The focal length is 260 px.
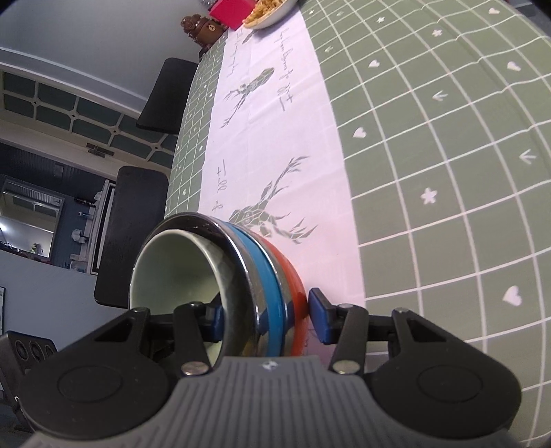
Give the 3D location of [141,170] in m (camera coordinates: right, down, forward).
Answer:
(-0.392, -0.188, 0.692)

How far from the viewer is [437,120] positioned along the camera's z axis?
0.604 ft

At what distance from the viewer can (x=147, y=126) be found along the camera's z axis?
714mm

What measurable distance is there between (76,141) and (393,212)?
219.0cm

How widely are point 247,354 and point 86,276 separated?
176.7 cm

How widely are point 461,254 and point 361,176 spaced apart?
12.1 cm

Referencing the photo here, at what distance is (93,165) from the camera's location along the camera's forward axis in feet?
5.350

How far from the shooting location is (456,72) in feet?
0.556

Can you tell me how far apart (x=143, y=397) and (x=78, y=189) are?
8.146 feet

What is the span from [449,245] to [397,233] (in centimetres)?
4.6

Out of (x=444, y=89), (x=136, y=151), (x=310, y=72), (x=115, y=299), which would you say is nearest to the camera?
(x=444, y=89)

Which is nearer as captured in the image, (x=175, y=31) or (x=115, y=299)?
(x=115, y=299)

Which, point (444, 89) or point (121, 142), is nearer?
point (444, 89)

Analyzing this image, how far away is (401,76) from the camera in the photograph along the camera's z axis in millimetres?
219

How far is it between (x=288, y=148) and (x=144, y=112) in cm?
67.1

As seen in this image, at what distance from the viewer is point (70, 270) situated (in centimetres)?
129.7

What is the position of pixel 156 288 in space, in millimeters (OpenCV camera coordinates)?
(-81, 39, 165)

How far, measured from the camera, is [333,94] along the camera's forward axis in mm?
287

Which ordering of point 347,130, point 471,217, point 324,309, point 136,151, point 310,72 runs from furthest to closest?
1. point 136,151
2. point 310,72
3. point 347,130
4. point 471,217
5. point 324,309

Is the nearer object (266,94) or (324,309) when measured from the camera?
(324,309)

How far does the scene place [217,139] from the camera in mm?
486

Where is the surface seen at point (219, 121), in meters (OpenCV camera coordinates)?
(-0.110, -0.235, 0.506)

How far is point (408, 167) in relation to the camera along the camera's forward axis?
200mm
